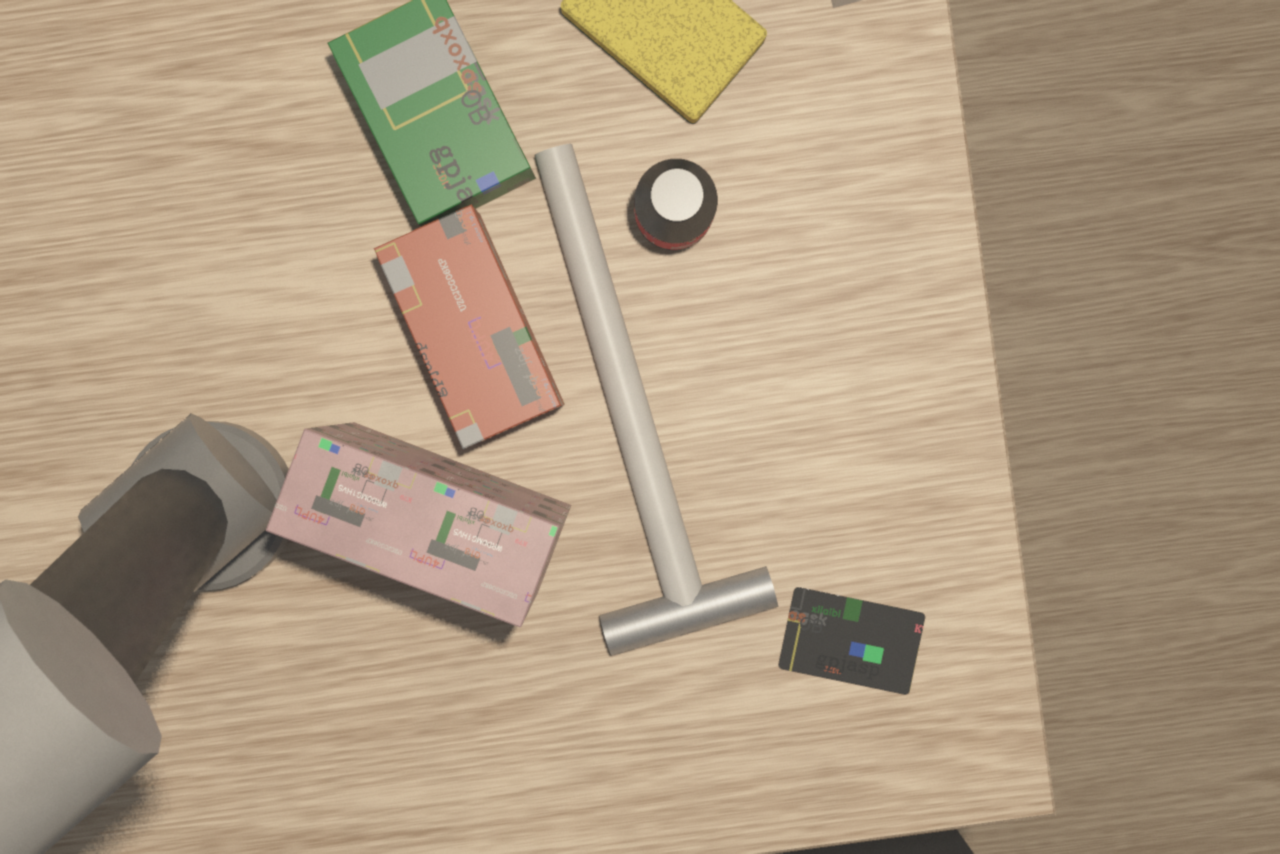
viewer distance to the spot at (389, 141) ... 1.31 m.
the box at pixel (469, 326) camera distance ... 1.31 m.
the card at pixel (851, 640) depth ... 1.38 m.
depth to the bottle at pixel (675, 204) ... 1.26 m.
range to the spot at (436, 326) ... 1.31 m.
